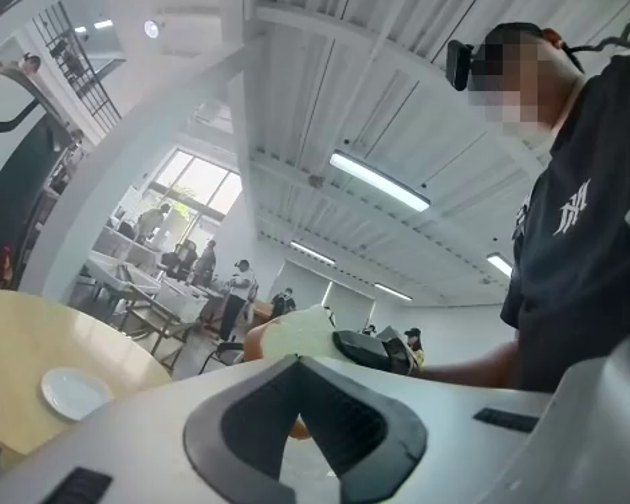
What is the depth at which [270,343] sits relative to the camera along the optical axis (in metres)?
0.14

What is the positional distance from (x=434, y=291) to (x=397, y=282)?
1.03 meters

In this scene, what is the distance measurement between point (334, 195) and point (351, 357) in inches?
103.28

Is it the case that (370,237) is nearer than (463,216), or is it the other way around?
(463,216)

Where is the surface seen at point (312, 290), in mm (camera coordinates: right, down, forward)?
(-40, 822, 4292)

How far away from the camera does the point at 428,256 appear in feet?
10.88

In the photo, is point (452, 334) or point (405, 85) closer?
point (405, 85)

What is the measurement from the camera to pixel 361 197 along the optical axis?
2.72m

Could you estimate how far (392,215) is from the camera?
2777 millimetres

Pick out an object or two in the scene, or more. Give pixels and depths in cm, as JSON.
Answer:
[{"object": "bread", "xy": [294, 335], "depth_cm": 16.7}]

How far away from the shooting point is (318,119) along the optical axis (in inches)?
71.36

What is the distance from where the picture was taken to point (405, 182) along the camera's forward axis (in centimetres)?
214.8

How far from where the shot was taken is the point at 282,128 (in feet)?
6.72

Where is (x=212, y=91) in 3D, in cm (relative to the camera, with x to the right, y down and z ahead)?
(-68.5, -110.5, 107.0)

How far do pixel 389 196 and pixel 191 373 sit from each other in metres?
3.02

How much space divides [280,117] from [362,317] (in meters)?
3.94

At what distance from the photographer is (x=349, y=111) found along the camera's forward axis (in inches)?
63.39

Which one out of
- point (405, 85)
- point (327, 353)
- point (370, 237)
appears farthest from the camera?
point (370, 237)
